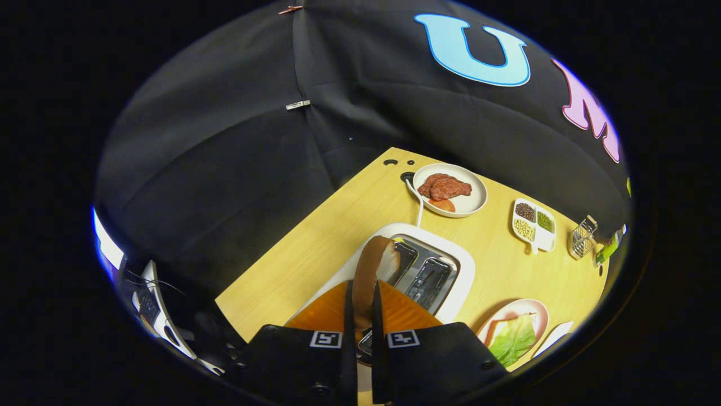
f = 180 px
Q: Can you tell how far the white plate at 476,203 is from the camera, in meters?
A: 0.433 meters
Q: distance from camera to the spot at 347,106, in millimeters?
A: 642 millimeters
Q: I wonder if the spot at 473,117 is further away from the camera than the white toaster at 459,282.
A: yes
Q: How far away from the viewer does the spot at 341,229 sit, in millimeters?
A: 424 millimeters
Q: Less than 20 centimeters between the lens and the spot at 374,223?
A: no
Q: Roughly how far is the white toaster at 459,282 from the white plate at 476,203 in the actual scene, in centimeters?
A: 36.4 centimeters
